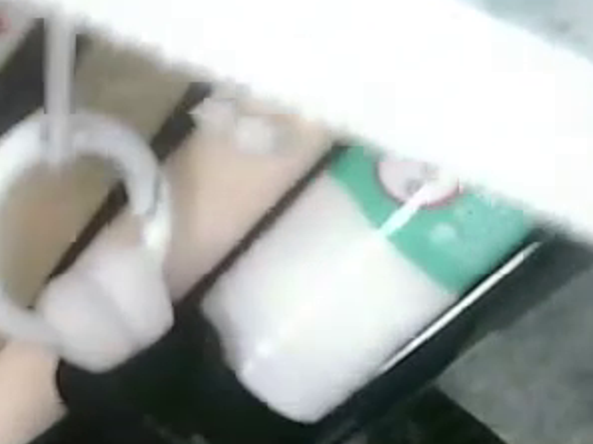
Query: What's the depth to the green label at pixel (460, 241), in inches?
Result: 3.7 inches or so.
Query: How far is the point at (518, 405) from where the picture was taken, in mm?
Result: That's 113 millimetres.
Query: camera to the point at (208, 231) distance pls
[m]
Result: Maybe 0.097 metres.
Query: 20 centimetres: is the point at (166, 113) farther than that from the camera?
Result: No.
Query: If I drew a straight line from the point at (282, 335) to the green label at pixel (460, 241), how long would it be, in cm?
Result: Roughly 2.1 centimetres in a straight line.
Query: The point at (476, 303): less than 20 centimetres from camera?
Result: Yes.
